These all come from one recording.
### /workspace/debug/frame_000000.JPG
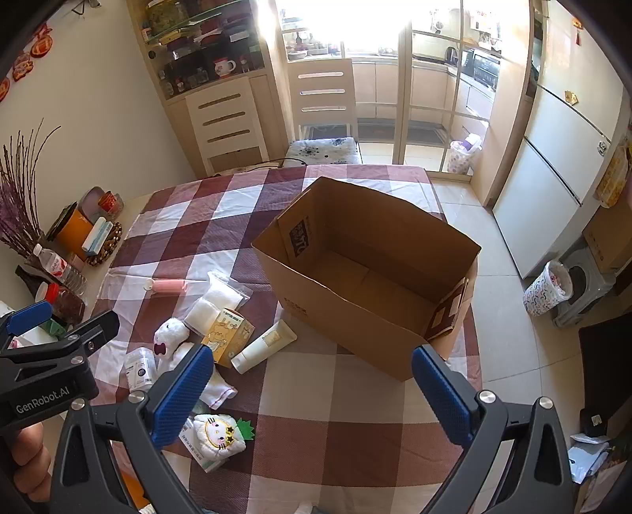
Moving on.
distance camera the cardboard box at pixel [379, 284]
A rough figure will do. 40 centimeters
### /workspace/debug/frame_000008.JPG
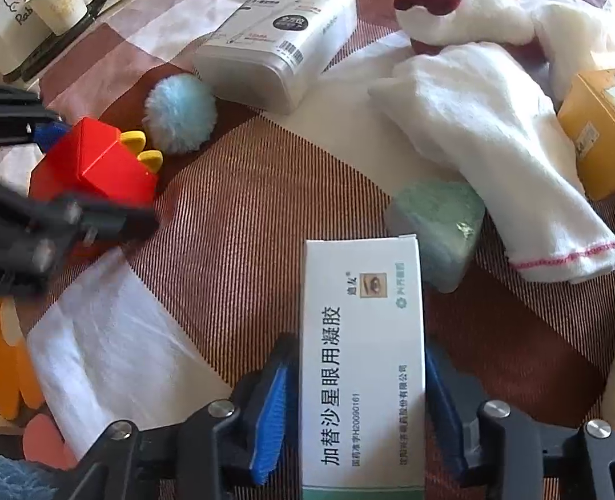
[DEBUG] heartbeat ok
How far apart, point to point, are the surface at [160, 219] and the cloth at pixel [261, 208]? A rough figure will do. 6 centimeters
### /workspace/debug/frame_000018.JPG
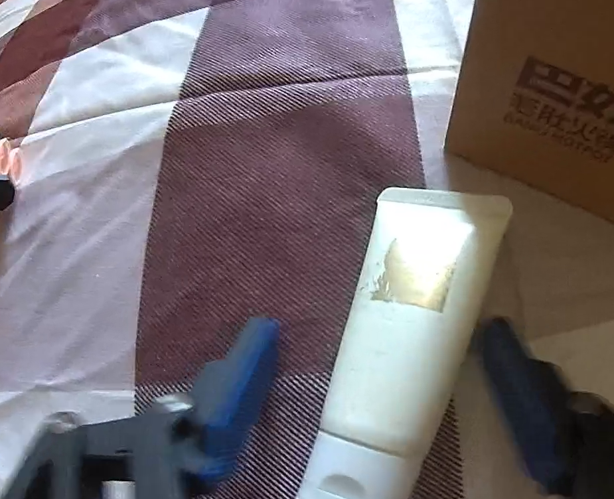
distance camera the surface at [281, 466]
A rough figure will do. 13 centimeters
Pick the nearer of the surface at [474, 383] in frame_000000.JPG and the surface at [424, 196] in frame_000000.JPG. the surface at [474, 383] in frame_000000.JPG
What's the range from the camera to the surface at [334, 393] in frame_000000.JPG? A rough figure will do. 32 centimeters
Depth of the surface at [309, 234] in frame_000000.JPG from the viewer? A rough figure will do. 36 centimeters
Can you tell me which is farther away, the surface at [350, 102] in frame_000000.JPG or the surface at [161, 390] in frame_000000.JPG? the surface at [350, 102] in frame_000000.JPG
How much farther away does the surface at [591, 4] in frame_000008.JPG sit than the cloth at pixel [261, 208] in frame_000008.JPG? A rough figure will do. 3 centimeters
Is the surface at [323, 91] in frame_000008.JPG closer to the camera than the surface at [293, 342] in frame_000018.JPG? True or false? false
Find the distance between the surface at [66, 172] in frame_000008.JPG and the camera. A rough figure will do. 13 centimeters
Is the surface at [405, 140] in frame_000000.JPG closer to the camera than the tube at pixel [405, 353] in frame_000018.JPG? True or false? false
